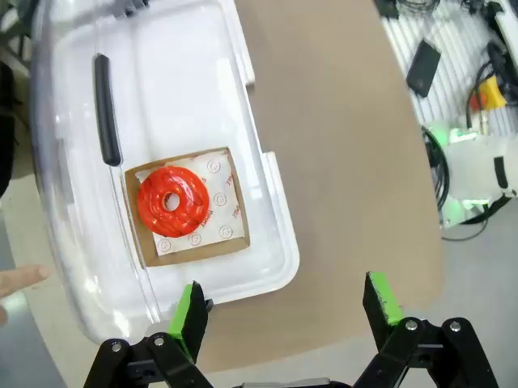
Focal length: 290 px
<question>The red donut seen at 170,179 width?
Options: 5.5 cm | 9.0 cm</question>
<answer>9.0 cm</answer>
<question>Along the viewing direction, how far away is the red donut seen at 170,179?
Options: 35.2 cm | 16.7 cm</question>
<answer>35.2 cm</answer>
